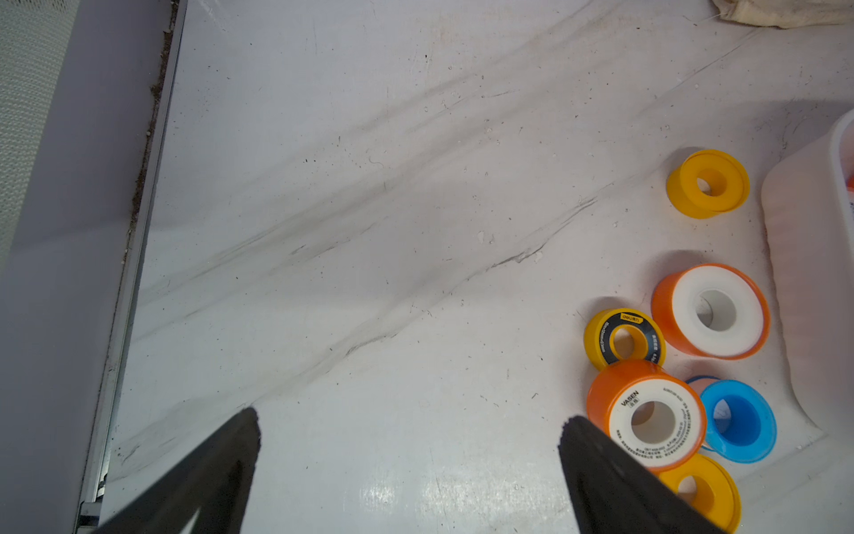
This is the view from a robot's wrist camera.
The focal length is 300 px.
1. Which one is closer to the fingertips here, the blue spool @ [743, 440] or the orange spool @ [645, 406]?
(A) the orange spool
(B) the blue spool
A
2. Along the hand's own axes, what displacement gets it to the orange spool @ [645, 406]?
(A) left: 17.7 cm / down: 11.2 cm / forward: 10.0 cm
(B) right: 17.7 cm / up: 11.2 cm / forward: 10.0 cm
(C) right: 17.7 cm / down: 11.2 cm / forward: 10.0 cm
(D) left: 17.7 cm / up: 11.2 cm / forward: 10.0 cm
C
